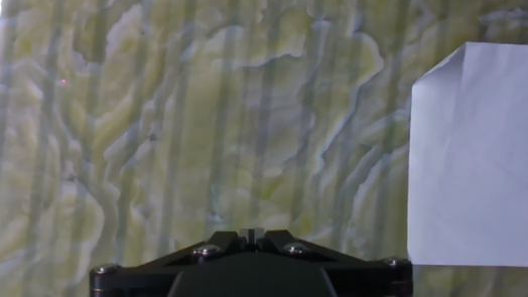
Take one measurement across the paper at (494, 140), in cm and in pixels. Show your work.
Real size ≈ 20.9 cm
Opposite edges: (494, 44), (494, 265)
Size in pixels = 265 − 44 = 221 px
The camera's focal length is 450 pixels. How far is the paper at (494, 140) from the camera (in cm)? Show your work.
Depth = focal length × real size / size in pixels = 450 × 20.9 / 221 = 42.6 cm
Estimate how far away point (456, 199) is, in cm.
43.3
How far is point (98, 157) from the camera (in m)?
0.42
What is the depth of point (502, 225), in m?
0.43
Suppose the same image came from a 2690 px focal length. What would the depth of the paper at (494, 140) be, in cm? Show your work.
Depth = focal length × real size / size in pixels = 2690 × 20.9 / 221 = 254.4 cm
